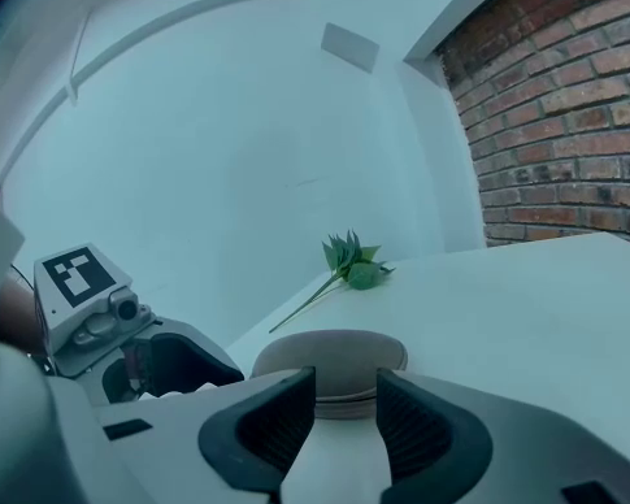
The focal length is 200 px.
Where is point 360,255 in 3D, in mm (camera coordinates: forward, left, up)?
(445, -105, -7)

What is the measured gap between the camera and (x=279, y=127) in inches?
25.72

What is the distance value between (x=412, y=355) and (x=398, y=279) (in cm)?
22.2

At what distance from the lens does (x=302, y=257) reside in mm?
704

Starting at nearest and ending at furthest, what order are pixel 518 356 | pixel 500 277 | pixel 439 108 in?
pixel 518 356
pixel 500 277
pixel 439 108

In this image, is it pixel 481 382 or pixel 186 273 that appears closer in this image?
pixel 481 382

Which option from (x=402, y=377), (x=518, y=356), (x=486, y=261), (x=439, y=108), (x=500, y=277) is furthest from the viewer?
(x=439, y=108)

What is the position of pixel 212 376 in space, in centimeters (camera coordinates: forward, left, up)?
(16.0, 10.2, -11.5)

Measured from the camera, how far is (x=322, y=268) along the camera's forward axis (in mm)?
714

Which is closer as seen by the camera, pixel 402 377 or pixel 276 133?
pixel 402 377

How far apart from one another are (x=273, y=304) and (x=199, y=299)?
286 mm

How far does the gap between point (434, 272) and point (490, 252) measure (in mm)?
148

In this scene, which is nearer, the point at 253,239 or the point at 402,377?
the point at 402,377

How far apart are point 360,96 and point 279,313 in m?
0.820

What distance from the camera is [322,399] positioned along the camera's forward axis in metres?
0.124

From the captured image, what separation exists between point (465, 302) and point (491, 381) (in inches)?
5.52

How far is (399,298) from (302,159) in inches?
22.79

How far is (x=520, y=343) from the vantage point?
0.116 m

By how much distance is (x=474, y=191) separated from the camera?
0.569 meters

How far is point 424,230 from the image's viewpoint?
0.676m

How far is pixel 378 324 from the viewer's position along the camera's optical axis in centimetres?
25.6

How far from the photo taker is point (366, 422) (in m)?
0.121

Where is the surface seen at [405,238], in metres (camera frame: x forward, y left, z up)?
(0.730, -0.360, 0.059)
